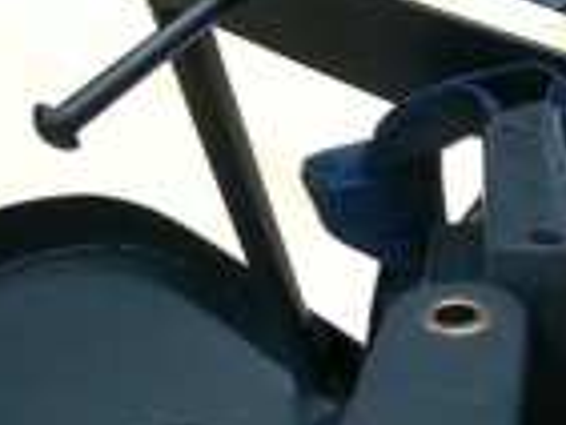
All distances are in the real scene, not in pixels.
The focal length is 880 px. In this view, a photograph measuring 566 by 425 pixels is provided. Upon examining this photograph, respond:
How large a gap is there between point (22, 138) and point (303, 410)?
0.720 feet

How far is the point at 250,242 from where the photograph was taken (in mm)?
252

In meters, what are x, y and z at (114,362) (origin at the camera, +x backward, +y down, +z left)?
(-0.342, 0.054, 0.058)

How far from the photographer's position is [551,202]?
3.28 inches

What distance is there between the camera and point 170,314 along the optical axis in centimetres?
35.1

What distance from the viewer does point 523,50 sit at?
0.104 m

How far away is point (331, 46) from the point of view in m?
0.152

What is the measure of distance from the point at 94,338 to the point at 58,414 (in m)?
0.031

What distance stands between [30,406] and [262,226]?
5.39 inches

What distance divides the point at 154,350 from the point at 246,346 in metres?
0.034

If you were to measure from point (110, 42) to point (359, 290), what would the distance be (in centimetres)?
22.7

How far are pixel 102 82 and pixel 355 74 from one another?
0.041m

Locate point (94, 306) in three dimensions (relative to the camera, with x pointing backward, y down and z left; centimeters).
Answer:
(-36.2, 3.5, 6.9)

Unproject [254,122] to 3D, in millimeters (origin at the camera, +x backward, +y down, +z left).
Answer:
(-426, -43, 11)

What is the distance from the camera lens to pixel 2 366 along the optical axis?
0.353 m

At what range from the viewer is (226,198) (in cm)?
23.8

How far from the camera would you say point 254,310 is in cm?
33.2

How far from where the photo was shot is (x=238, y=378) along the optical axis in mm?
323
